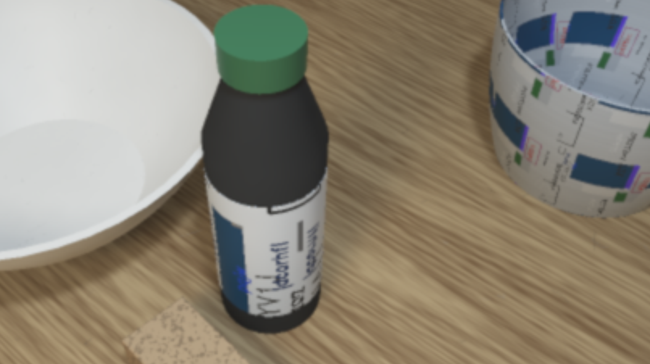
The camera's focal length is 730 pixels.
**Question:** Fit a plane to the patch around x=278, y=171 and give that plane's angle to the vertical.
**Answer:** 18 deg

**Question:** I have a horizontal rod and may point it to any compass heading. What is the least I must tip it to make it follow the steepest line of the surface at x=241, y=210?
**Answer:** 90 deg

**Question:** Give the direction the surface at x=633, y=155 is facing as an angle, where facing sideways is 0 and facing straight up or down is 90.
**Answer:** 6 deg

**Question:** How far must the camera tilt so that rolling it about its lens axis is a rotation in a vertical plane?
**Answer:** 47 deg

